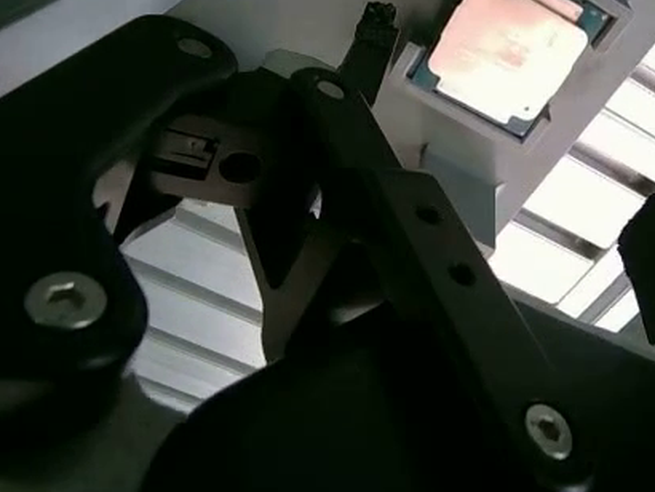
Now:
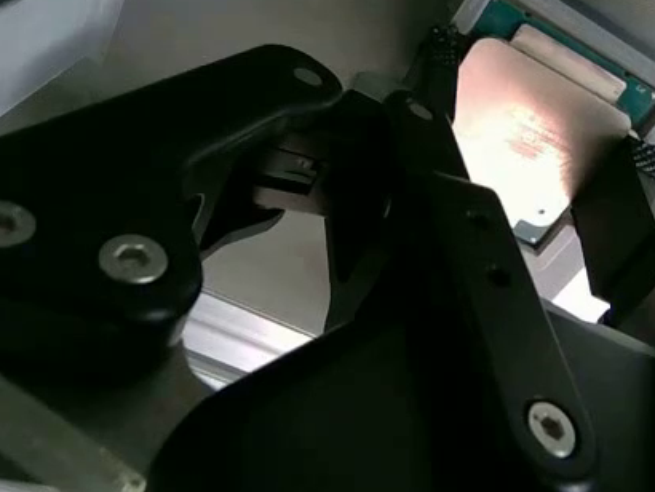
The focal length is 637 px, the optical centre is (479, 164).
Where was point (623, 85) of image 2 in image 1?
[581, 9]
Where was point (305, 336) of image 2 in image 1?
hidden
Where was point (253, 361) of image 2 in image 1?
hidden
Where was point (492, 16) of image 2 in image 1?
out of view
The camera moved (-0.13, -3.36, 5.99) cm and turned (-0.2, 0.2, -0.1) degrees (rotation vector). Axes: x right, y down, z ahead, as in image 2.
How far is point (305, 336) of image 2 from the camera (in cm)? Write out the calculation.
Match in image 1: hidden, so can't triangulate
Depth by eye: about 21.9 cm
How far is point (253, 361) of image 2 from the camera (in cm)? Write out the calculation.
Match in image 1: hidden, so can't triangulate
Depth by eye: about 22.7 cm
